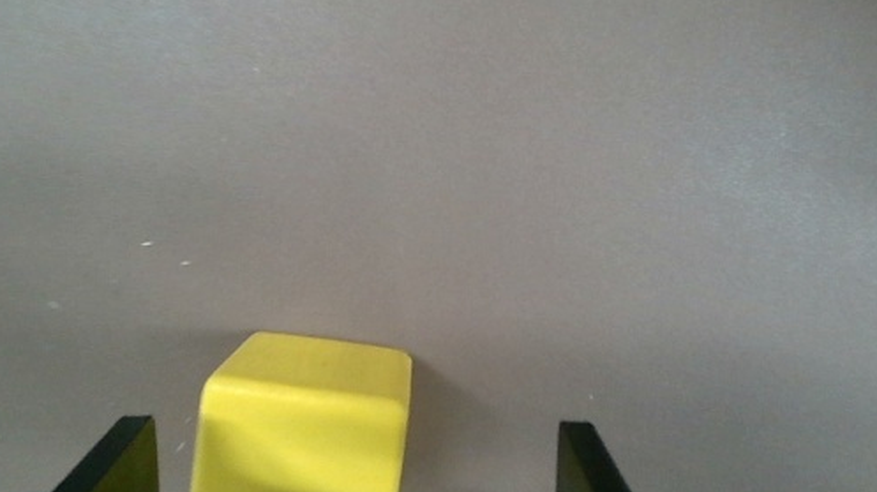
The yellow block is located 1.6 cm from the end effector's fingertips.
